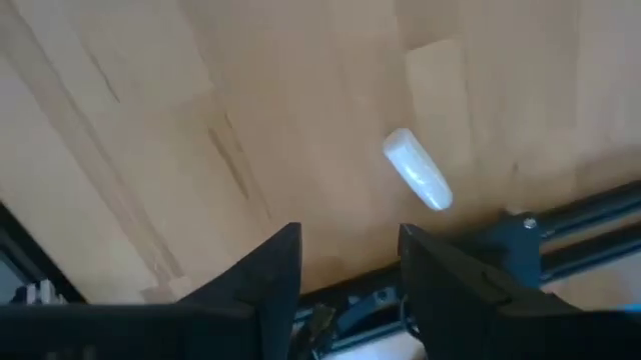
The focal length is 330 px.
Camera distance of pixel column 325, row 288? approx. 32.6 centimeters
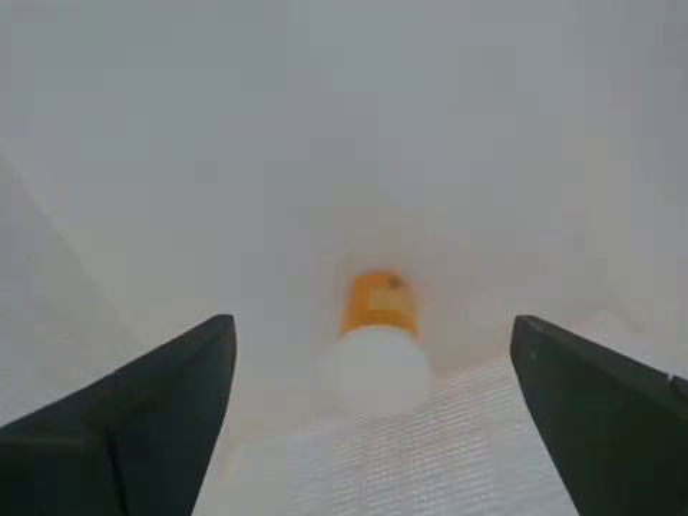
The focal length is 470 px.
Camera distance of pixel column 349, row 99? approx. 21.4 centimeters
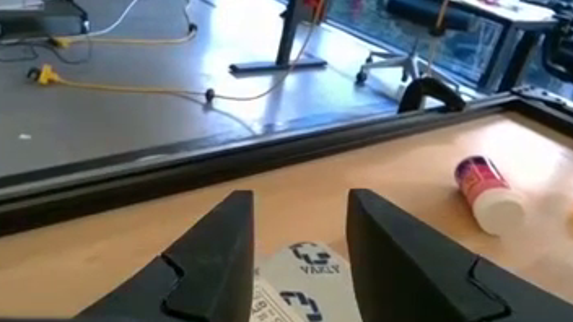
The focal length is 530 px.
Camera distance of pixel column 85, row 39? approx. 312.7 centimeters
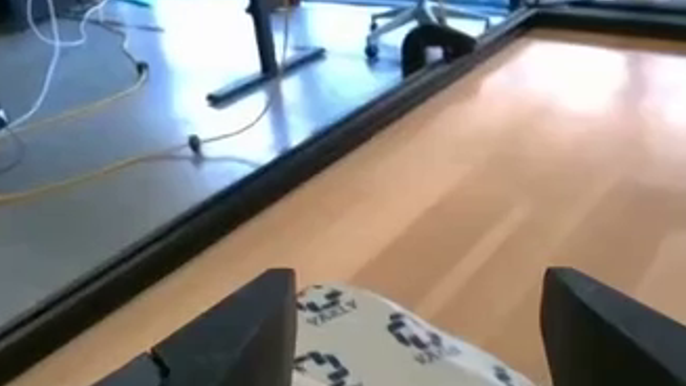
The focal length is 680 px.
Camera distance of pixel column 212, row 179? approx. 255.7 centimeters
